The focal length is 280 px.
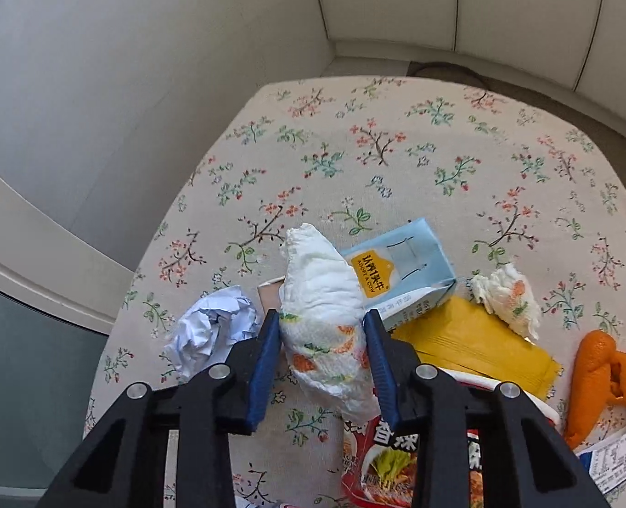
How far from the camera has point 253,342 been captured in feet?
0.32

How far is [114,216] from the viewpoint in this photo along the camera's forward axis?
0.34m

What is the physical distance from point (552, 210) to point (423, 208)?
0.414 feet

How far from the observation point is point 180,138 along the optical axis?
411mm

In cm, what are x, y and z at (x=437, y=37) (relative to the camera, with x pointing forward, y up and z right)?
(56.6, 61.2, 34.6)

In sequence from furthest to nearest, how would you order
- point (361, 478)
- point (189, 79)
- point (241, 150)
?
point (189, 79)
point (241, 150)
point (361, 478)

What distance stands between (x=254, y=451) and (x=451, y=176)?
0.872 feet

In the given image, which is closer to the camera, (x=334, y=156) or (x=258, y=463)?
(x=258, y=463)

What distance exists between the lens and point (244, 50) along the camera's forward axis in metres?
0.45

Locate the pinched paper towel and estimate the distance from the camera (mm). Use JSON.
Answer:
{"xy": [324, 313], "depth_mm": 114}

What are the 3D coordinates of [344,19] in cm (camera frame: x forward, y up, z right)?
(62.9, 70.0, 8.6)

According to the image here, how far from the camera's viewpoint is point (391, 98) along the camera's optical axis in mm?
259

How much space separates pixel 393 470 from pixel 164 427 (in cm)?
11.1

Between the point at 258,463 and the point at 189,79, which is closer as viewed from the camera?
the point at 258,463

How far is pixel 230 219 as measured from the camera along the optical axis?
25.0cm

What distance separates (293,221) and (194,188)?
5.07 inches

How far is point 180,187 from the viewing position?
1.467ft

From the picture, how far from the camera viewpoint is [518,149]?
206mm
